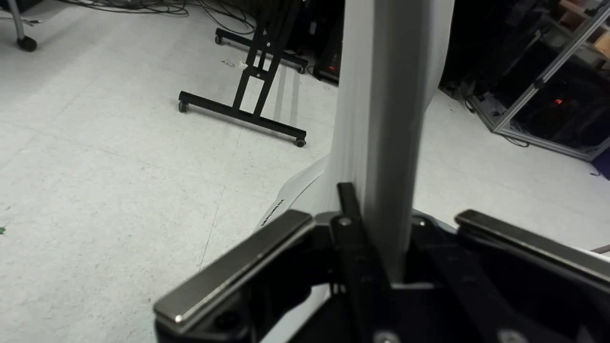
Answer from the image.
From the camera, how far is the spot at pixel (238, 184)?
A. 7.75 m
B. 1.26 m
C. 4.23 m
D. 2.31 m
B.
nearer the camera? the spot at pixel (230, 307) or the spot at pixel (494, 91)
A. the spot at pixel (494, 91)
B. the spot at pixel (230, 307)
B.
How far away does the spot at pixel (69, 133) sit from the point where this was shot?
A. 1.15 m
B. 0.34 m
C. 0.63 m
A.
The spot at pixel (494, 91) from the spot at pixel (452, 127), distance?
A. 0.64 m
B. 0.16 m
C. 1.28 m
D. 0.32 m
A.
